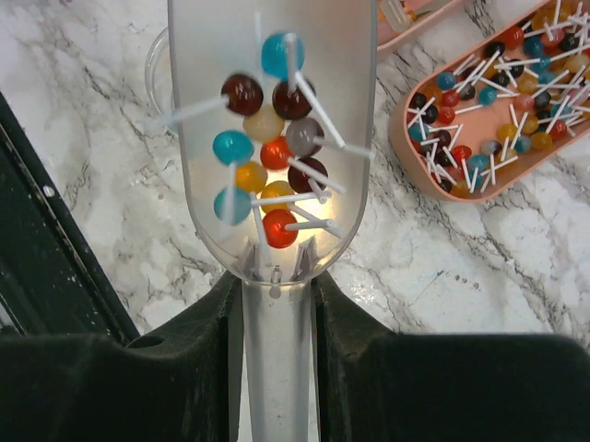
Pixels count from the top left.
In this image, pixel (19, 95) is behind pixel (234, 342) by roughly 188 millimeters.
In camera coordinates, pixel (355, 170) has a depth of 123 millimeters.
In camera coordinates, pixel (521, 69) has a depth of 290 millimeters.
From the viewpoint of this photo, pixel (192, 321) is 87 millimeters away.
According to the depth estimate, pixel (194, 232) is 298 millimeters from the camera.
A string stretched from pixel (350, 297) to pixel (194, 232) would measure 142 millimeters.
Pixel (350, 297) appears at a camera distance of 310 millimeters.
